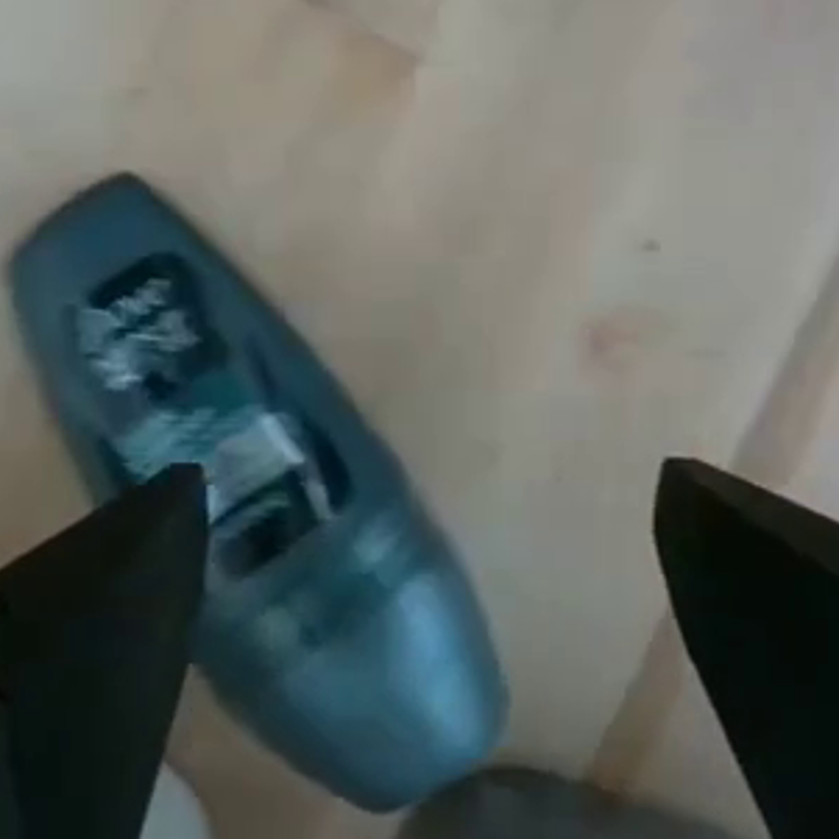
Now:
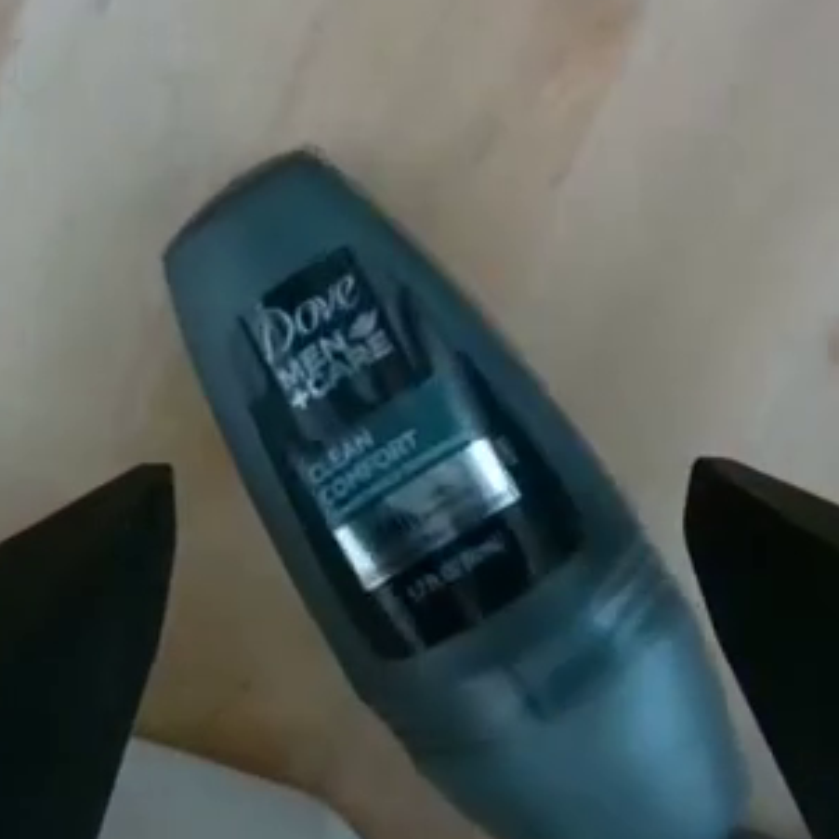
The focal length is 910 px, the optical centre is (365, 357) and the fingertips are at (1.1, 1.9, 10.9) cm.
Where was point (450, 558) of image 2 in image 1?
[238, 513]
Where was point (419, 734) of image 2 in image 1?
[217, 667]
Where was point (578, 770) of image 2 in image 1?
[351, 687]
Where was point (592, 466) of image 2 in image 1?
[364, 434]
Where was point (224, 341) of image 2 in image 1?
[54, 333]
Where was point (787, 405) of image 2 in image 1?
[552, 391]
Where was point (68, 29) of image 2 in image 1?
out of view
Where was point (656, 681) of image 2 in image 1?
[418, 607]
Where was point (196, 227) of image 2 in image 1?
[30, 239]
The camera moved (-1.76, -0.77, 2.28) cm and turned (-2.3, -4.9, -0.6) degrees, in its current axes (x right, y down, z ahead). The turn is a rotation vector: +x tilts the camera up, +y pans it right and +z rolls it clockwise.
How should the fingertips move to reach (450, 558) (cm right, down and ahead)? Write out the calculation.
Same point in image 1: (238, 513)
Lens distortion: small
Corrected for the turn = (238, 513) rotated by (2.3, 4.9, 0.6) degrees = (316, 474)
Parallax in x = 316 - 450 = -134 px
Pixels from centre = 316 - 365 = -49 px
Depth = (focal length * move right - pixels from centre * move ahead) / parallax = (910 * (-1.76) - (-49) * 2.28) / (-134) = (-1601.6 - (-111.72)) / (-134) = -1489.88 / (-134) = 11.1 cm
Right of the camera = (x - centre x) * depth / focal length = (450 - 365) * 11.1 / 910 = 1.0 cm
Down from the camera = (y - centre y) * depth / focal length = (558 - 357) * 11.1 / 910 = 2.5 cm
Offset = (right, down, depth) - fingertips = (1.0, 2.5, 11.1) - (1.1, 1.9, 10.9) = (-0.1, 0.6, 0.2) cm
If I closed now, would that point be between the fingertips? yes
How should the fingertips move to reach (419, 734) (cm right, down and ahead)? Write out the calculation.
Same point in image 1: (217, 667)
Lens distortion: small
Corrected for the turn = (217, 667) rotated by (2.3, 4.9, 0.6) degrees = (294, 623)
Parallax in x = 294 - 419 = -125 px
Pixels from centre = 294 - 365 = -71 px
Depth = (focal length * move right - pixels from centre * move ahead) / parallax = (910 * (-1.76) - (-71) * 2.28) / (-125) = (-1601.6 - (-161.88)) / (-125) = -1439.72 / (-125) = 11.5 cm
Right of the camera = (x - centre x) * depth / focal length = (419 - 365) * 11.5 / 910 = 0.7 cm
Down from the camera = (y - centre y) * depth / focal length = (734 - 357) * 11.5 / 910 = 4.8 cm
Offset = (right, down, depth) - fingertips = (0.7, 4.8, 11.5) - (1.1, 1.9, 10.9) = (-0.4, 2.9, 0.6) cm
If I closed now, would that point be between the fingertips? no
